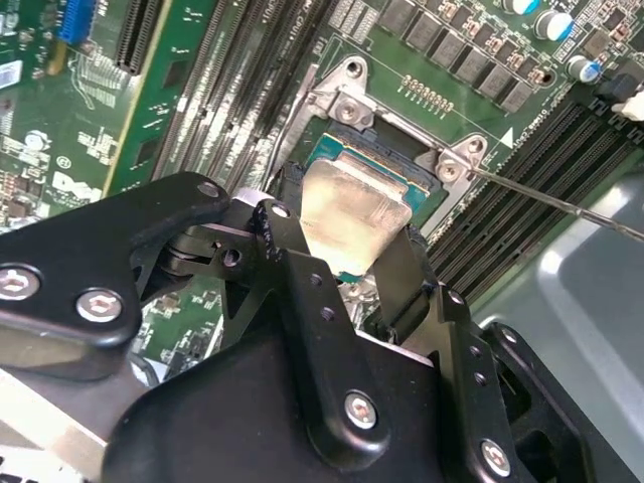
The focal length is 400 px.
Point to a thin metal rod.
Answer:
(564, 204)

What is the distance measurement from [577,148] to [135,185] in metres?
0.17

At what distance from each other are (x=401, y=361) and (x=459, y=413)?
17 millimetres

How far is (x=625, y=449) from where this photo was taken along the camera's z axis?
0.13m

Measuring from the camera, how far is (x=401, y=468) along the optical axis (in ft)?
0.21

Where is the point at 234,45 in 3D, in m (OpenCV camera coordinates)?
(-0.029, -0.065, 0.134)

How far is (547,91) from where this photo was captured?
143mm

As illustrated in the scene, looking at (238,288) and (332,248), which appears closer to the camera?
(238,288)

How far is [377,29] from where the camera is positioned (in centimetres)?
13.2

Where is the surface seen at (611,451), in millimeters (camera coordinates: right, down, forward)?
(64, 46, 86)

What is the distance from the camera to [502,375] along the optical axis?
106 mm

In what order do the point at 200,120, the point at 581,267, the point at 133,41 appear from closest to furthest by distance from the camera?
the point at 133,41
the point at 200,120
the point at 581,267

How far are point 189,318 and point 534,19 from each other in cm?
19.6

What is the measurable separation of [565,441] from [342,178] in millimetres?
95

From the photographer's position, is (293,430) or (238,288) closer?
(293,430)

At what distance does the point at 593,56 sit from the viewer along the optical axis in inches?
5.34

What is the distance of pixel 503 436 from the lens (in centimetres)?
7.3

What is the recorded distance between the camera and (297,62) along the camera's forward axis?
0.14m
